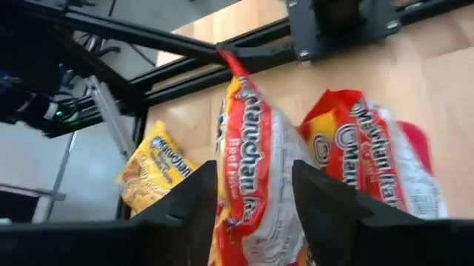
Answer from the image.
Question: If you stood beside the camera facing the same way as the lens, which side is the yellow Maruchan packet at (158, 167) on, left or right?
Answer: left

Question: If this photo were rotated a full 360 degrees, would the yellow Maruchan packet at (158, 167) end up to the right or left of the red Maruchan packet at (247, 151)?
Answer: left

Question: Compared with the red Maruchan packet at (247, 151), does the yellow Maruchan packet at (158, 167) need the focus ring turned more toward minimum focus?
Answer: no

